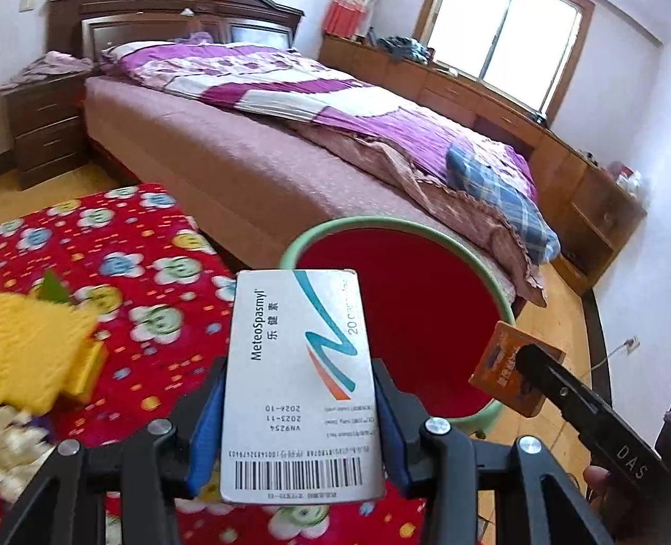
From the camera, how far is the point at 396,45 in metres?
2.427

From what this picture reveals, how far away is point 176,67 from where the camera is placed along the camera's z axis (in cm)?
113.5

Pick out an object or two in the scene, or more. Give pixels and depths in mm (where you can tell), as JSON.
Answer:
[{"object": "bed", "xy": [332, 134], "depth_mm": 824}, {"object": "white medicine box", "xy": [300, 381], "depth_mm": 99}, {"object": "nightstand", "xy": [42, 123]}, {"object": "red flowered cloth", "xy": [137, 271], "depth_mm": 233}]

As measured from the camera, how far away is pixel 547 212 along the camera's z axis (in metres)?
2.179

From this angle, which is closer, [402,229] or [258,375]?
[258,375]

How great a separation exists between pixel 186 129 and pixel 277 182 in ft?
1.220

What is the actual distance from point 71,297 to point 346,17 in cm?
348.3

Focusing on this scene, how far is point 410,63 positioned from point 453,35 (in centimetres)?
73.9

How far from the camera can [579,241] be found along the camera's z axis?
6.594 feet

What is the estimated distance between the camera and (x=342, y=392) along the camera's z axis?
99 mm

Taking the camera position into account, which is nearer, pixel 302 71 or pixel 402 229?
pixel 402 229

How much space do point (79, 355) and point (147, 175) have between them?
3.424 feet

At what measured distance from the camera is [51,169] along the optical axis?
1068 millimetres

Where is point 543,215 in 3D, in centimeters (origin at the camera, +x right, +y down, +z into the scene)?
(170.1, -46.7, 221.0)

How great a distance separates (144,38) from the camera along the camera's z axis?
1233 millimetres

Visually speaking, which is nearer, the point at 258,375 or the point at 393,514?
the point at 258,375

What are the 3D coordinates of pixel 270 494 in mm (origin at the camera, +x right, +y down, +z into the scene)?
(-17, 63, 75)

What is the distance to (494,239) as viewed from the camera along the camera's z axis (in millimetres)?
629
